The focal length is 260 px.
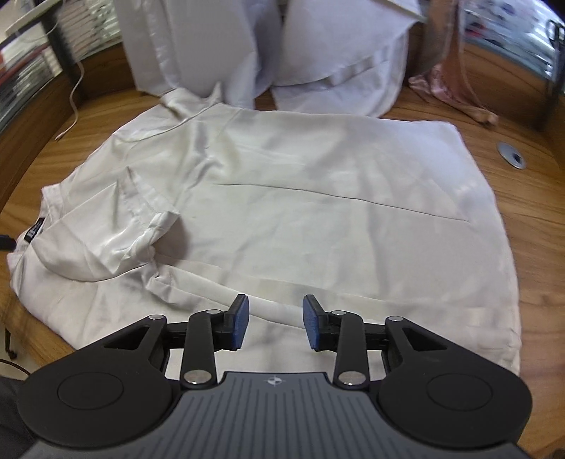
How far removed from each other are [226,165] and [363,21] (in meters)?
0.318

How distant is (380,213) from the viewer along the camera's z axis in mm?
266

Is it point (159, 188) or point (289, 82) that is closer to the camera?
point (159, 188)

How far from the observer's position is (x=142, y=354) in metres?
0.064

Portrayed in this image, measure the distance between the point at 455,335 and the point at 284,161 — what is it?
26.9 centimetres

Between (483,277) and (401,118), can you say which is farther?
(401,118)

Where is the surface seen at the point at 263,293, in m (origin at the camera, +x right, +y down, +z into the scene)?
(-0.009, 0.047, 0.235)

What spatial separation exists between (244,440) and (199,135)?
0.383 m

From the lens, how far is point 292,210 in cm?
27.9

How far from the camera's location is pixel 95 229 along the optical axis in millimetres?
295

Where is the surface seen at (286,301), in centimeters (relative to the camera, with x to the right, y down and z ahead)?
(1.1, 5.4, 22.8)

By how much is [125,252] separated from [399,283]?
0.281m

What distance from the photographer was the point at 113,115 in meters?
0.475

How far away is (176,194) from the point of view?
0.310 meters

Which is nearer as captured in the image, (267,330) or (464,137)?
(267,330)

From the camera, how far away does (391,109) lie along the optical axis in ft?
1.200

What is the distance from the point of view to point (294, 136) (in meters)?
0.338

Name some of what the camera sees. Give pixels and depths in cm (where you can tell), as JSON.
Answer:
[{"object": "pink garment", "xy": [448, 71], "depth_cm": 32.8}, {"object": "round metal grommet", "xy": [511, 154]}, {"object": "shirt", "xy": [300, 198], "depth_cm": 28.7}, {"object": "label", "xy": [34, 231]}]
